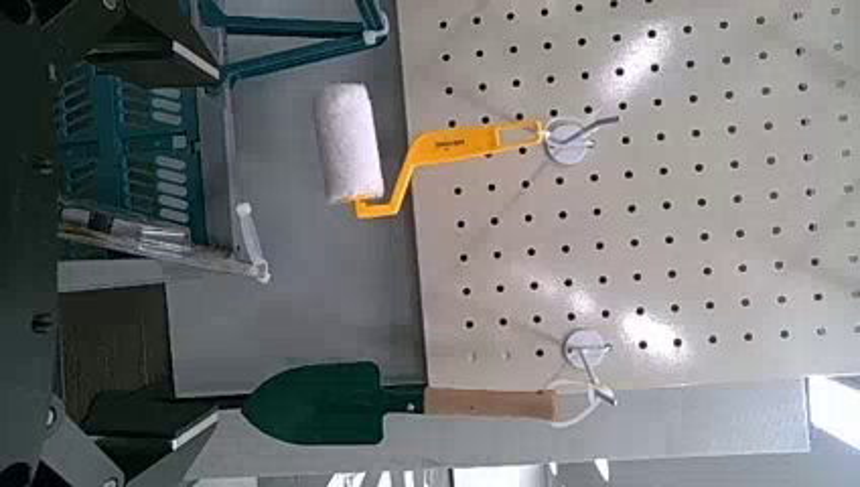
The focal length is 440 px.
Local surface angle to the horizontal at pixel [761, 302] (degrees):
1
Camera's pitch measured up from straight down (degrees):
5
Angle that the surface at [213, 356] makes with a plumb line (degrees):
90
